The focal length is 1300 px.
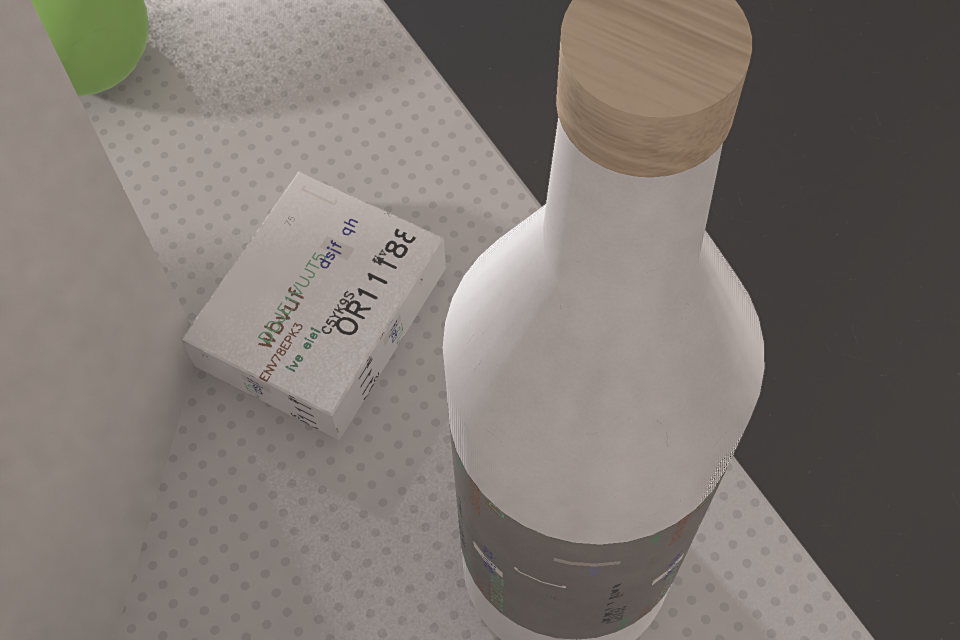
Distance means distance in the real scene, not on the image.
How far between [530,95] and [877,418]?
1.705 ft

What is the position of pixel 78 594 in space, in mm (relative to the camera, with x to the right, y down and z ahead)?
(-131, 89, 422)

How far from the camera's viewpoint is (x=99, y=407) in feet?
1.362

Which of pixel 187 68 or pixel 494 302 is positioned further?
pixel 187 68

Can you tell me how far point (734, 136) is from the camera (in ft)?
4.726

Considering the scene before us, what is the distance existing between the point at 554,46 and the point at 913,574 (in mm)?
699

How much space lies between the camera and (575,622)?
40.0 centimetres

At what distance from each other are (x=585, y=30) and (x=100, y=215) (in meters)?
0.230

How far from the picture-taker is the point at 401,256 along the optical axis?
1.640 feet

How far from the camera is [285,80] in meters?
0.569

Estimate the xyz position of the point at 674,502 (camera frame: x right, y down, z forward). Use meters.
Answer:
(0.046, 0.043, 0.305)

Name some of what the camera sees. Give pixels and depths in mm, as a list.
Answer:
- bottle (606,335): 259 mm

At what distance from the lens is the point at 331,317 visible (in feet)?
1.604

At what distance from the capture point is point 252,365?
0.481 meters

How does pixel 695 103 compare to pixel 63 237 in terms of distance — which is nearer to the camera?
pixel 695 103

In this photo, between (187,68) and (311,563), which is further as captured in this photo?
(187,68)

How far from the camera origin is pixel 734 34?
204mm

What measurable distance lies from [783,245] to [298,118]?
91.2 centimetres
